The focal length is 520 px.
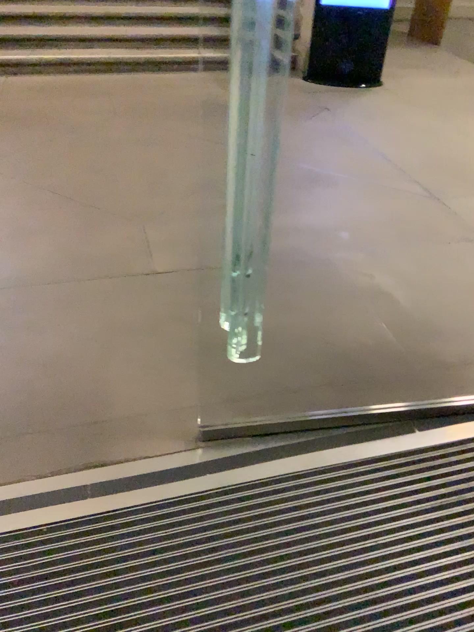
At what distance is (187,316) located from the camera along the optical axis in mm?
2209

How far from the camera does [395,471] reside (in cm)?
163

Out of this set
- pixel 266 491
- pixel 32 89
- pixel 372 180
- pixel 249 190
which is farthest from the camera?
pixel 32 89

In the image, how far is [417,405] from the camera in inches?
73.3

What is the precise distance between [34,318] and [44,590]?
1.13m

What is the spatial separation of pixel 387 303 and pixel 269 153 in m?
1.33

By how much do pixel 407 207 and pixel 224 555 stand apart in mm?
2391

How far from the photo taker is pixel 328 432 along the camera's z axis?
68.7 inches

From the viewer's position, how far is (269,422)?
1748 mm

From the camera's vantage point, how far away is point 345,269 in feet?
8.40

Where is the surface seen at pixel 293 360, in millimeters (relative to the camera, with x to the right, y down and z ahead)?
(223, 197, 2014)

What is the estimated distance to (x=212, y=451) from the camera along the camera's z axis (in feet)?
5.44

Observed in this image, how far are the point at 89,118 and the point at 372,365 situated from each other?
3210mm

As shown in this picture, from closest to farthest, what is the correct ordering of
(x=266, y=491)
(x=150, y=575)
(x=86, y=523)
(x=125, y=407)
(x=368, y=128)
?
(x=150, y=575), (x=86, y=523), (x=266, y=491), (x=125, y=407), (x=368, y=128)

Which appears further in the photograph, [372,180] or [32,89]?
[32,89]

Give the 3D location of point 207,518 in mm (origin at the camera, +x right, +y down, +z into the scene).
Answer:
(-81, 591, 1477)

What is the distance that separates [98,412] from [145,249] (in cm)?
107

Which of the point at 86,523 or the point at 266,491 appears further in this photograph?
the point at 266,491

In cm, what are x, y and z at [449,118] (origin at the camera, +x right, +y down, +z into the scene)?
(186, -167, 457)

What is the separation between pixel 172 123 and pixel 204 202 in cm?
133

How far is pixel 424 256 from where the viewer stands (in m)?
2.68

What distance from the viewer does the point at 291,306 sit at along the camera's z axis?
229 cm

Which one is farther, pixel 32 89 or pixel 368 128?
pixel 32 89
